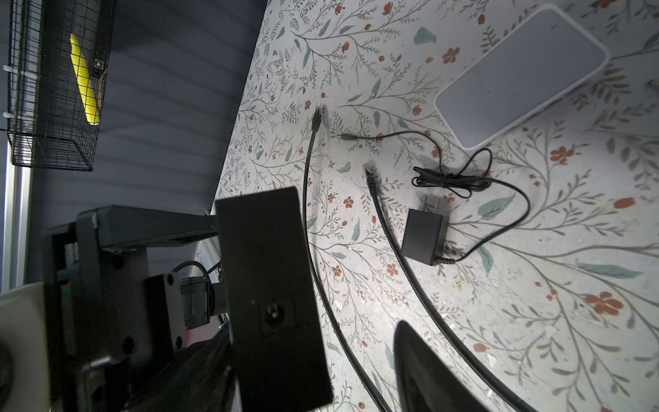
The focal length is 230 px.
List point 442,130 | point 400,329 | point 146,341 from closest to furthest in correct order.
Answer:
point 400,329, point 146,341, point 442,130

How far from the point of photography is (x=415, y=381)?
72mm

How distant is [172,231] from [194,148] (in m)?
0.603

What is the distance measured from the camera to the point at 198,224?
0.130 metres

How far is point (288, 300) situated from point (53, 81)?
25.51 inches

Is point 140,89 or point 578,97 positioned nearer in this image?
point 578,97

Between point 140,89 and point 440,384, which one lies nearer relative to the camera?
point 440,384

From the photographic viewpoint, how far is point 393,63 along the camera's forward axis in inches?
12.06

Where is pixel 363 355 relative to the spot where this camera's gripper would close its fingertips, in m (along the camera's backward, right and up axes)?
(-0.204, 0.061, -0.137)

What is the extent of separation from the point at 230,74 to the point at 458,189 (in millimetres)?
618

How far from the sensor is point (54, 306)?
0.347 feet

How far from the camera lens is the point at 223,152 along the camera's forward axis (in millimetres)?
697

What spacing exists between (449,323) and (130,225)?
27.7 cm

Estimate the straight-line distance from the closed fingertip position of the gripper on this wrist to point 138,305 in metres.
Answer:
0.108

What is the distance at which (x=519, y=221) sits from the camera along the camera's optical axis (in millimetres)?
202

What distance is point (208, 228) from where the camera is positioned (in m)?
0.131

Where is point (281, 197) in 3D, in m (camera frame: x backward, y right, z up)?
(-0.080, -0.013, 0.001)

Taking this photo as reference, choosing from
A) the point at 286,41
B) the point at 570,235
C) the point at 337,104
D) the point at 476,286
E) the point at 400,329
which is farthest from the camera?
the point at 286,41

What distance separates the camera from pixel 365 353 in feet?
0.972

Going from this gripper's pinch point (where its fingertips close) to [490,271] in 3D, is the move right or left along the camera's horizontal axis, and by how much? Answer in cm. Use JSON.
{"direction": "right", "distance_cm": 16.2}

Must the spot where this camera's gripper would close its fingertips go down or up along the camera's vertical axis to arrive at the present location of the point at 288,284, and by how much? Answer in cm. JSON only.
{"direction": "up", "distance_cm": 2.5}

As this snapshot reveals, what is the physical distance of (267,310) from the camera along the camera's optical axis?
0.244ft

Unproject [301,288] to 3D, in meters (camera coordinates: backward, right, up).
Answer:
(-0.076, -0.005, -0.027)

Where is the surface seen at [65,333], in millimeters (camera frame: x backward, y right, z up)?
(-106, -116, -57)

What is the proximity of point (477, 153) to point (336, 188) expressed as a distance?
0.186m

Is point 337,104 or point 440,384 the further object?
point 337,104

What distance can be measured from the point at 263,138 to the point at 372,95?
0.282 m
